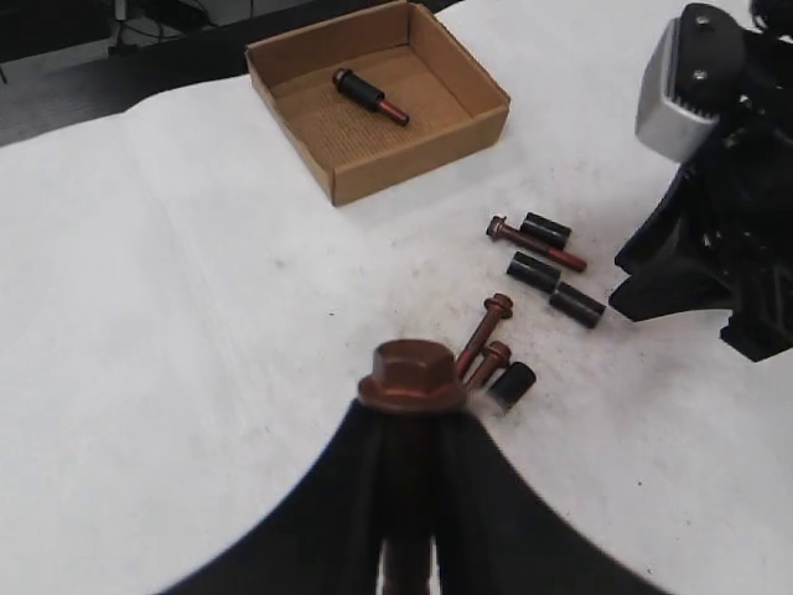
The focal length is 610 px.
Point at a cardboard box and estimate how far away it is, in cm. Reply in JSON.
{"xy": [421, 154], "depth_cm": 45.7}
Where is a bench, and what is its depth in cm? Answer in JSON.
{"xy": [187, 311], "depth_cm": 39.9}
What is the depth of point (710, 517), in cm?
34.9
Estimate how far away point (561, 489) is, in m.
0.352
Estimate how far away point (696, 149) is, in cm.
25.8
